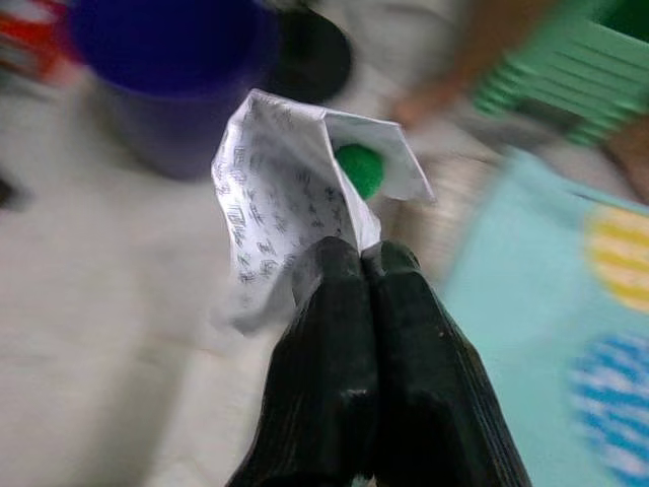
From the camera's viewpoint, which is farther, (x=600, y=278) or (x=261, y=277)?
(x=600, y=278)

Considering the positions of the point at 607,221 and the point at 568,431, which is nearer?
the point at 568,431

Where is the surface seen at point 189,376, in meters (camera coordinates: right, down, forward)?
(-0.222, 0.228, 0.694)

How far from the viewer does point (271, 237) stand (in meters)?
0.129

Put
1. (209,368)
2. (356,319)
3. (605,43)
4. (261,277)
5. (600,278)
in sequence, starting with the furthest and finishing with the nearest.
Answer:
(605,43) → (209,368) → (600,278) → (261,277) → (356,319)

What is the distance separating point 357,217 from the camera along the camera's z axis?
11.0cm

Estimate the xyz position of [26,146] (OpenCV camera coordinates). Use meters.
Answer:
(-0.567, -0.182, 0.799)

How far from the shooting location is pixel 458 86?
0.883 m

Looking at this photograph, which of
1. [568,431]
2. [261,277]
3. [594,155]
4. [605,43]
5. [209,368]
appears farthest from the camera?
[594,155]

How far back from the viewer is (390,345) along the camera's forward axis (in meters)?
0.061

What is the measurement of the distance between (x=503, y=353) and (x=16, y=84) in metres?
0.982

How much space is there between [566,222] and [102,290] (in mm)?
738

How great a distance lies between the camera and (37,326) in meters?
0.729

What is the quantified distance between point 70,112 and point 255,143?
0.881 metres

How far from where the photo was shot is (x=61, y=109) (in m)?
0.829

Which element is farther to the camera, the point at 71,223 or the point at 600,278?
the point at 71,223

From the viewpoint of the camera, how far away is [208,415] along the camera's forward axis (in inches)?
26.36

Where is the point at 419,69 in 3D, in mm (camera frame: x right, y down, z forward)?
(249, -436, 1050)

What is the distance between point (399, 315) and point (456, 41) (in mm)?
1240

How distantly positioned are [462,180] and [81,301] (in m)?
0.688

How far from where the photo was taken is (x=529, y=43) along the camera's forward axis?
840mm

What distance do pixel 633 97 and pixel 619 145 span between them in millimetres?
127

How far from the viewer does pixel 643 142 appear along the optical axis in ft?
3.121
